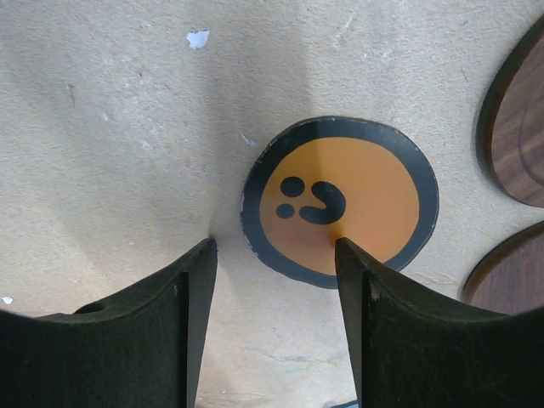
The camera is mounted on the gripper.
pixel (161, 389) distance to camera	3.2 inches
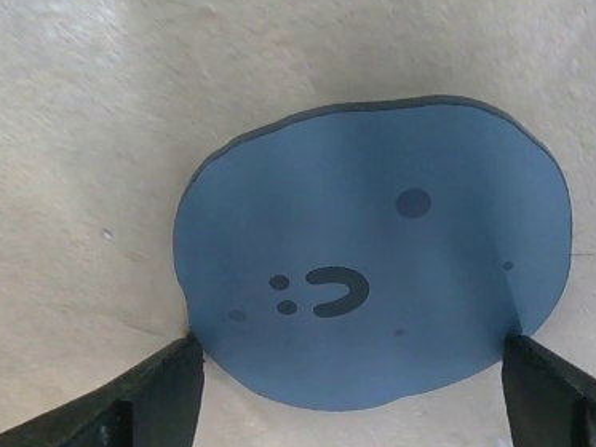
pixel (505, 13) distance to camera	4.0 inches
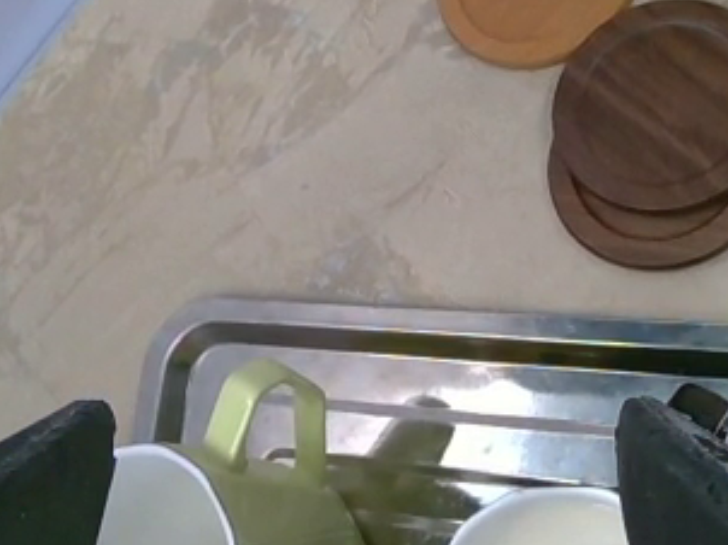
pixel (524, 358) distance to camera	14.9 inches
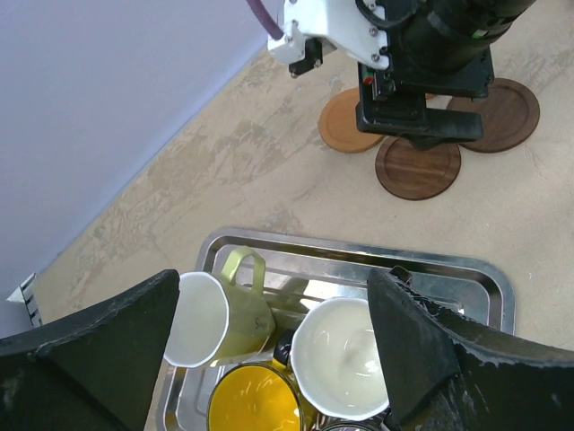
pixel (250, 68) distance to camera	20.9 inches
